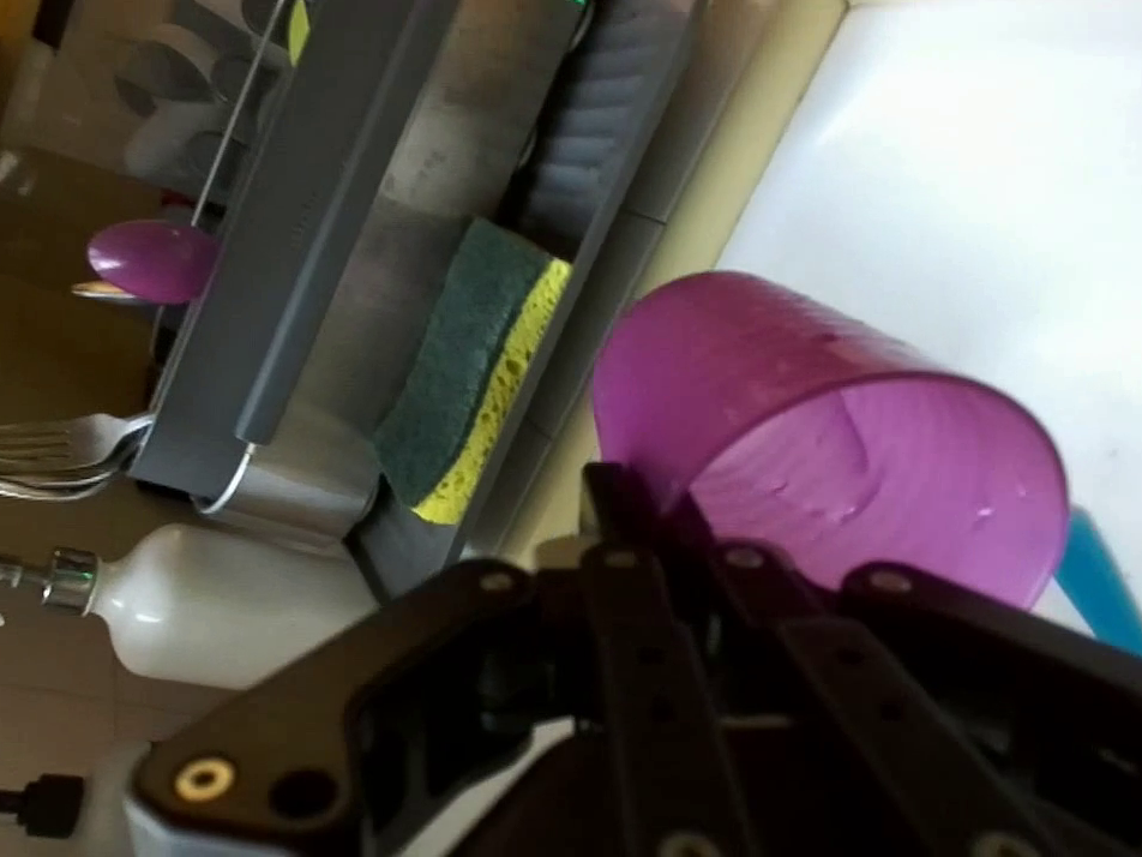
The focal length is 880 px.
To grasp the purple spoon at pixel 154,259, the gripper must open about 4.7 centimetres.
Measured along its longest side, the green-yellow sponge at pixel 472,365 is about 11.6 centimetres.
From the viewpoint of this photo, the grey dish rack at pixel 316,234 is 37.1 centimetres away.
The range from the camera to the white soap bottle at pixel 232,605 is 44.2 centimetres.
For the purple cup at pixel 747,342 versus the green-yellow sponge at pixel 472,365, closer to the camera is the purple cup.
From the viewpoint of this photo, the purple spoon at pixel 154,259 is 35.1 centimetres away.
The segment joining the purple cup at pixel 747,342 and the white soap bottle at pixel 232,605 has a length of 34.7 centimetres.
